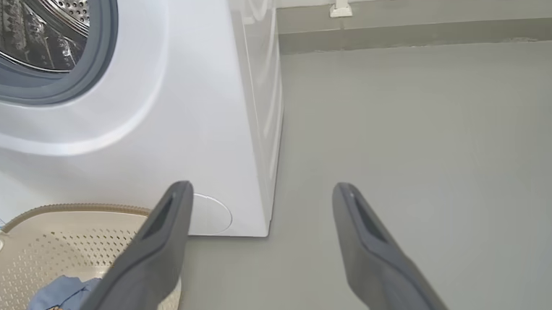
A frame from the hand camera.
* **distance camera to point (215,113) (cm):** 41.9
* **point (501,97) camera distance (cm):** 81.0
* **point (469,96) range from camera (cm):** 82.6
